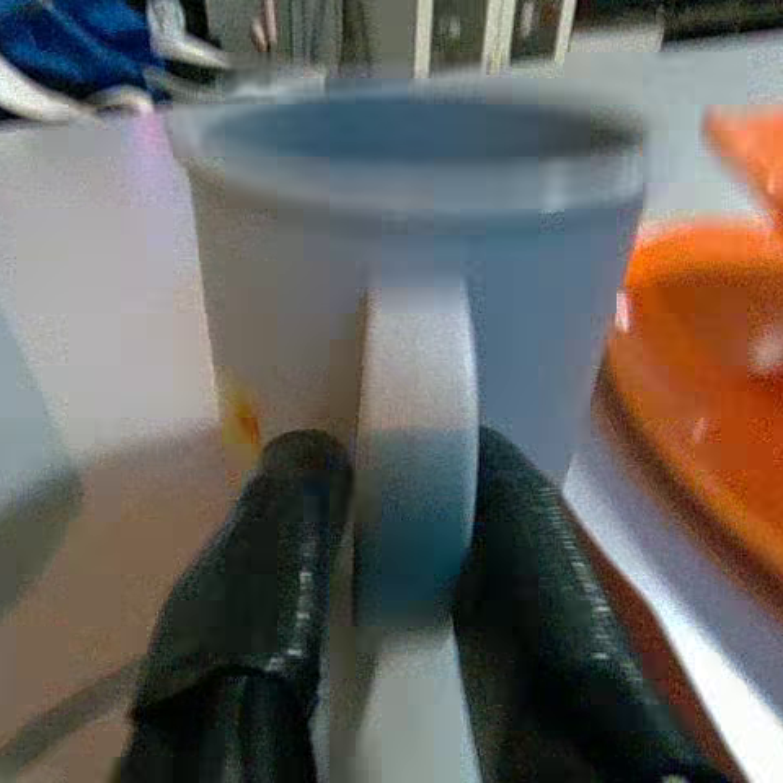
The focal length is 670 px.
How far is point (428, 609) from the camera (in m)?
0.077
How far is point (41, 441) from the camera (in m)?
0.179
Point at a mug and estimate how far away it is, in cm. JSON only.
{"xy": [415, 248], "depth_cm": 9.1}
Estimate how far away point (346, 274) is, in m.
0.095
